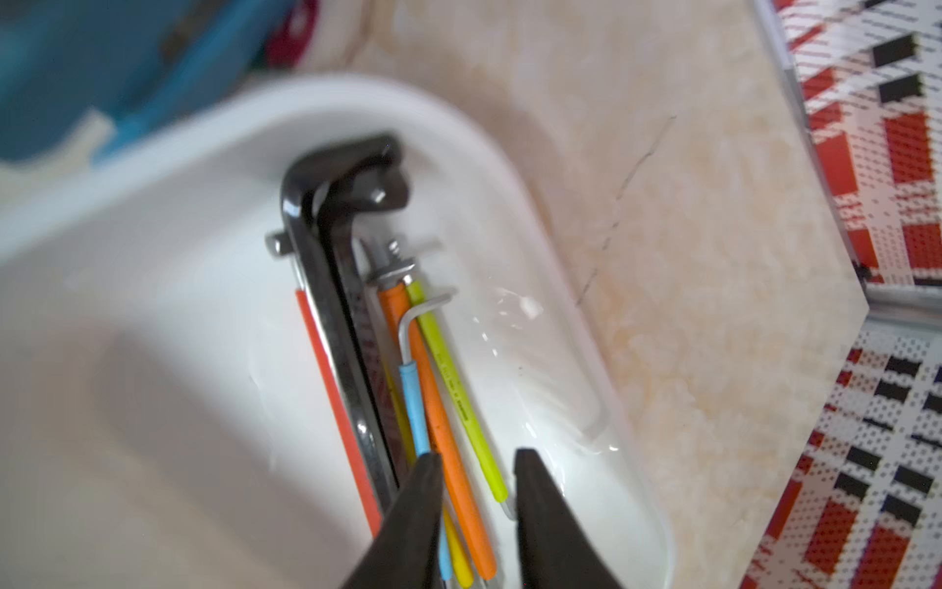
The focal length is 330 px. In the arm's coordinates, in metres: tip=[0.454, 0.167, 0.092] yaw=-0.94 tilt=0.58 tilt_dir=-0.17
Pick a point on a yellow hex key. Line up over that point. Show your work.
Yellow hex key: pixel (436, 344)
Where the gripper would land: (421, 404)
Gap right in the picture ≈ 0.009 m
Gap up in the picture ≈ 0.022 m
Picture right, in the arm's axes = (cos(yaw), sin(yaw)) = (cos(-0.94), sin(-0.94)) = (0.590, -0.808)
Picture up, in the arm's axes = (-sin(yaw), cos(yaw)) = (0.808, 0.590)
Move = gap right × picture right + gap up × picture up = 0.009 × (0.590, -0.808) + 0.022 × (0.808, 0.590) = (0.023, 0.006) m
Goal = tip + move = (0.454, 0.167) + (0.023, 0.006) = (0.477, 0.173) m
Length of the move = √(0.023² + 0.006²) = 0.024 m
Already lined up (within 0.02 m)? 0.024 ≥ 0.02, so no
